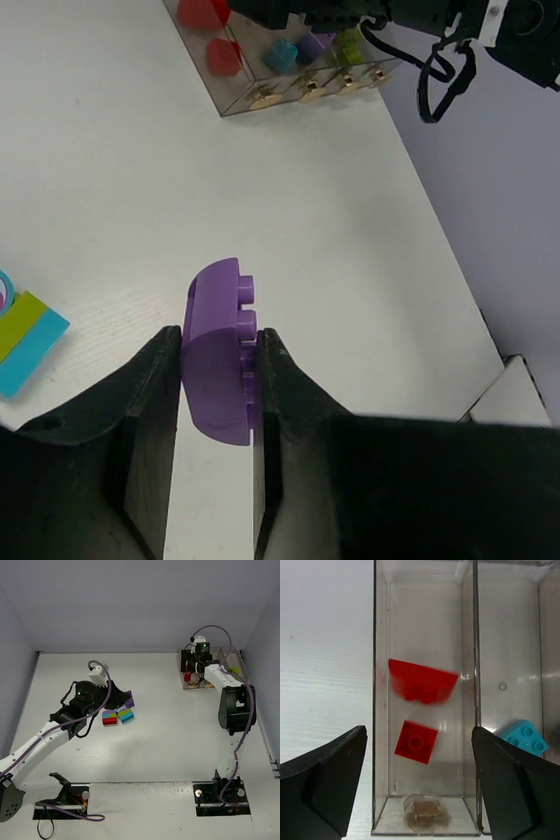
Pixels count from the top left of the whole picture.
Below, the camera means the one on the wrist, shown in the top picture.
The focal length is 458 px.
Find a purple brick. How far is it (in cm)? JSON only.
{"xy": [219, 339], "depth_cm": 12.5}
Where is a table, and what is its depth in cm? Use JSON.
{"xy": [94, 175], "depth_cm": 39.2}
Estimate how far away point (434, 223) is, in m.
0.672
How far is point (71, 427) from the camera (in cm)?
7.0
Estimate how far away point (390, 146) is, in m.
0.660
